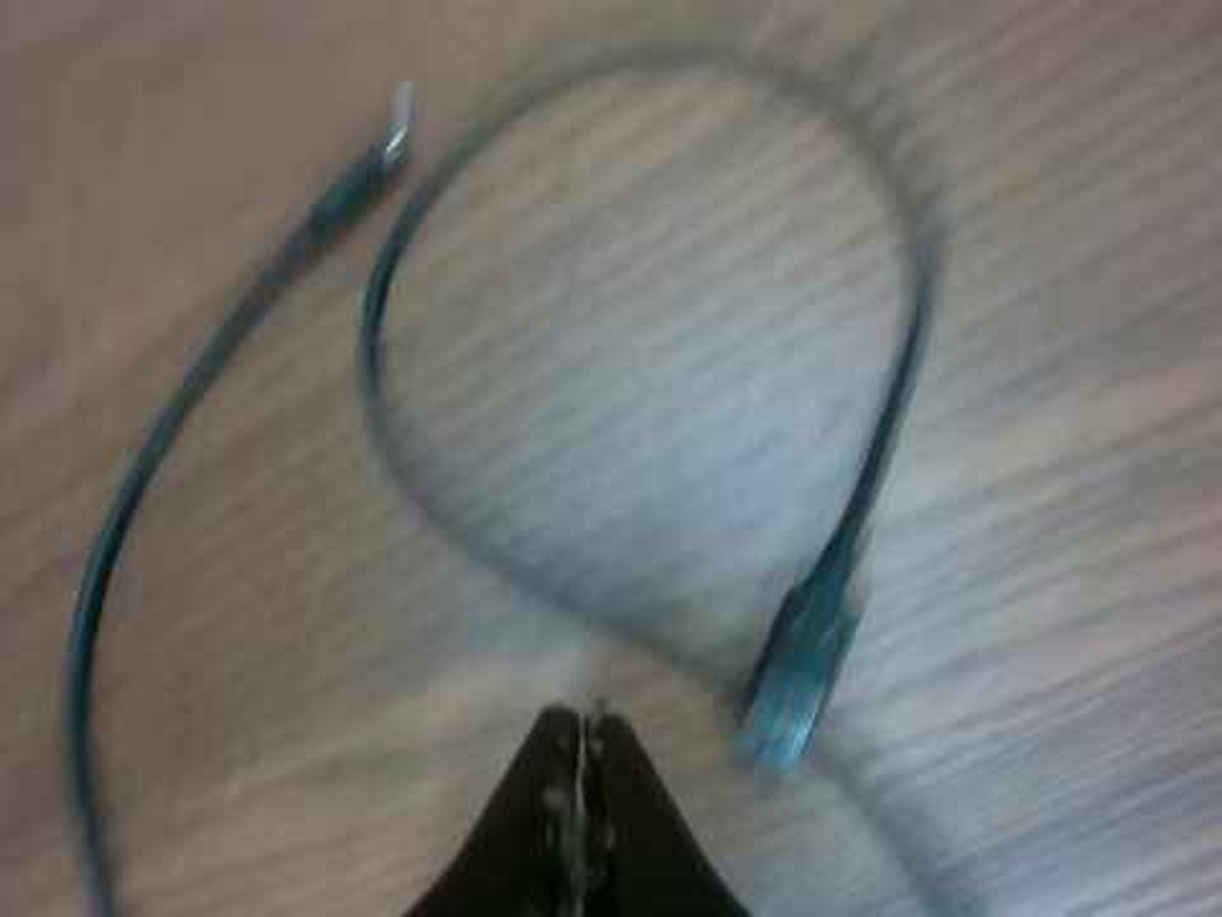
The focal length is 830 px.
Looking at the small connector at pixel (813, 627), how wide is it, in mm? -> 16
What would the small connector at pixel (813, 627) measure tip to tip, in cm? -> 4.5
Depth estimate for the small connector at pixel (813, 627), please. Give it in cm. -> 17.3
